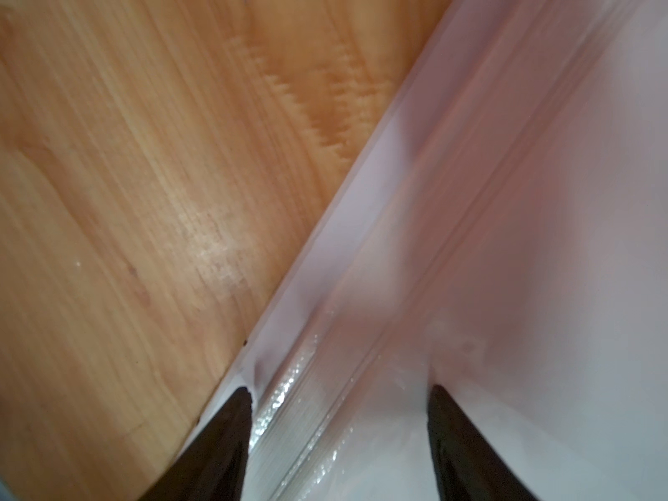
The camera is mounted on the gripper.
Measured from the camera, the spot at pixel column 96, row 308 is 3.9 inches away.
The depth of the spot at pixel column 38, row 421 is 4.2 inches.
The photo places the spot at pixel column 105, row 34 at a depth of 3.1 inches.
The direct distance between the spot at pixel column 38, row 421 and the spot at pixel column 115, row 84 works out to 4.6 inches.
In this image, the depth of the spot at pixel column 60, row 477 is roughly 4.4 inches.
The distance from the camera to the spot at pixel column 294, row 381 exceeds that to the spot at pixel column 115, row 84 by 0.9 inches.
Along the camera's viewing axis, the spot at pixel column 443, row 377 is 4.1 inches out.
